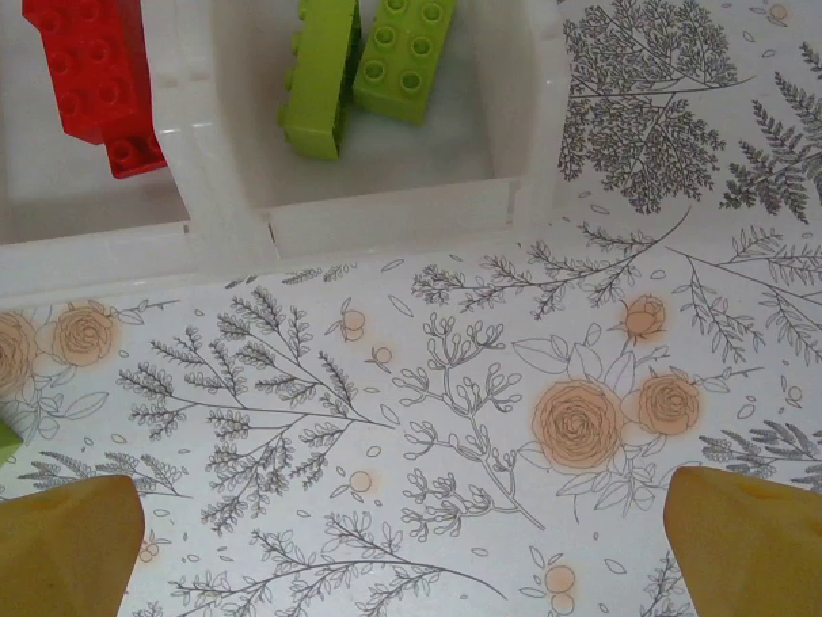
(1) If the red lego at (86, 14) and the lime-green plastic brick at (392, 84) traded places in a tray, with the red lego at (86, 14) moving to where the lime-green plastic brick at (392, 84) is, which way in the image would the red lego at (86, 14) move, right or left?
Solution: right
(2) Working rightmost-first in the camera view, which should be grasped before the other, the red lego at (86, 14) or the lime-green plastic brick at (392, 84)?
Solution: the lime-green plastic brick
